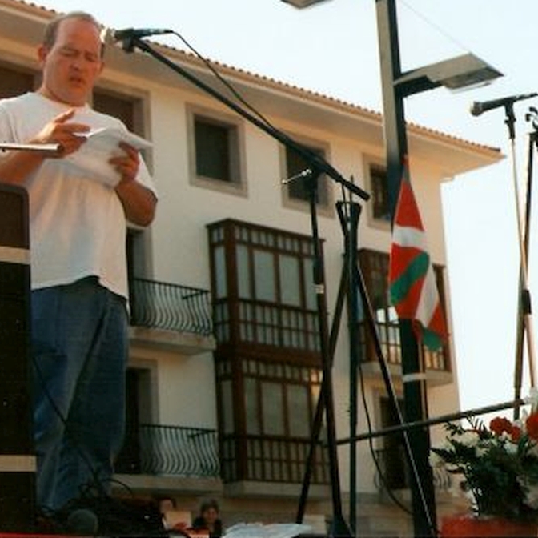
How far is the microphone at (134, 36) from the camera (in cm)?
644.5
